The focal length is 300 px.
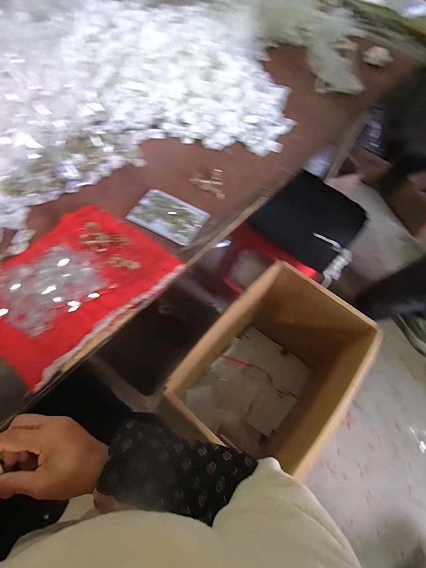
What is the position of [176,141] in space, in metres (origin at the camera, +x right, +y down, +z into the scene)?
(-0.088, -0.335, 0.720)

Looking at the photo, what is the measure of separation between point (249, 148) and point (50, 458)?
713 mm

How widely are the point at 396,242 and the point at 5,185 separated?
1.729 meters

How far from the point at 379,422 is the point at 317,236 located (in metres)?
0.799

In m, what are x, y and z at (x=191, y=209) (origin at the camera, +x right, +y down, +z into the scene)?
(-0.045, -0.149, 0.606)

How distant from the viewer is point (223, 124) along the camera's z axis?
2.421 ft

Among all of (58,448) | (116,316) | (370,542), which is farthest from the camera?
(370,542)

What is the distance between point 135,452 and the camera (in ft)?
1.029

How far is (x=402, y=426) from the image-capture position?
113.6 cm

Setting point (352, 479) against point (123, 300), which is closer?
point (123, 300)

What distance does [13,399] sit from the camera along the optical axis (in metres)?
0.396

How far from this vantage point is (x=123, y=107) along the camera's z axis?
709mm

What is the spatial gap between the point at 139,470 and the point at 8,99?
2.216ft

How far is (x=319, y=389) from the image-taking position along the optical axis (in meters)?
0.885

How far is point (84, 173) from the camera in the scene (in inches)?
23.36

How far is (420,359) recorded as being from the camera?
1.265 meters

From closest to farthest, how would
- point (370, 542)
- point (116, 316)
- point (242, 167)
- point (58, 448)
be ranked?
point (58, 448) → point (116, 316) → point (242, 167) → point (370, 542)

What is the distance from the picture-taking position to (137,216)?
58.3 cm

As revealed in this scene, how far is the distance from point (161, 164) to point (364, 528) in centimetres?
123.9

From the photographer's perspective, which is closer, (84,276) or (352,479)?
(84,276)

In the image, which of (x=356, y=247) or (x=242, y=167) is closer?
(x=242, y=167)

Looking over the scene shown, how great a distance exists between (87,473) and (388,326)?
4.218 ft

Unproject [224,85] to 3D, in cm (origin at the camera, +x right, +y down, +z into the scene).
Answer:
(2.8, -49.7, 77.8)
